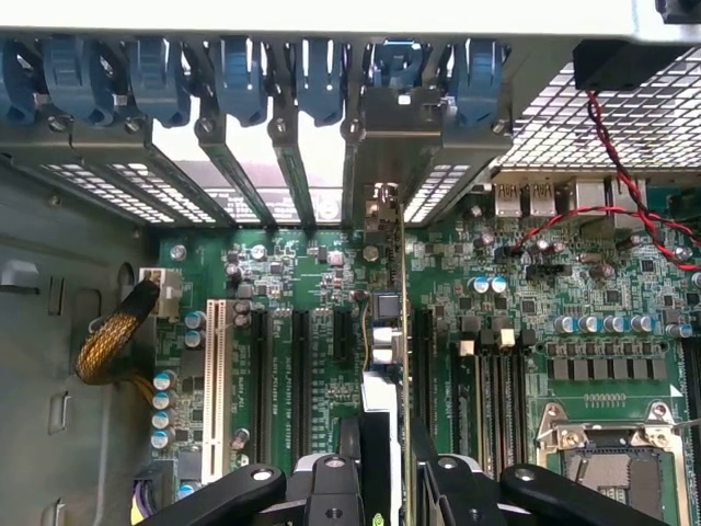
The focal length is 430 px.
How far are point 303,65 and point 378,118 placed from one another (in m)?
0.025

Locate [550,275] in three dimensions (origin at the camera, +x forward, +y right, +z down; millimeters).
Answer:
(228, 107, 4)

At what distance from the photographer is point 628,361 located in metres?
0.218

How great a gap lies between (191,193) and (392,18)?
11.2 centimetres

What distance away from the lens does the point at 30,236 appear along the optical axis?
141 millimetres

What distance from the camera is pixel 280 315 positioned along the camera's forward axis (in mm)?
222

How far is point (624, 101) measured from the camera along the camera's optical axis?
0.446 feet

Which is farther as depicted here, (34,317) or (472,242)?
(472,242)

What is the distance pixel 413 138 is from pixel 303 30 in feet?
0.164

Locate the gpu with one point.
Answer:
(386, 363)

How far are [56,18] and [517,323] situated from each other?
217mm

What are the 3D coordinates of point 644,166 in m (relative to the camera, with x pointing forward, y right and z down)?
(0.194, 0.134, -0.046)

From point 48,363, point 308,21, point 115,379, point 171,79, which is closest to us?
point 308,21

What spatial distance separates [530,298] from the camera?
227mm

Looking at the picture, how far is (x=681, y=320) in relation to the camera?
0.745 feet

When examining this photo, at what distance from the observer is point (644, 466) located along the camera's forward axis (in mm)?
216

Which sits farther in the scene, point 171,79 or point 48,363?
point 48,363

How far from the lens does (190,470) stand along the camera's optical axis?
207 mm
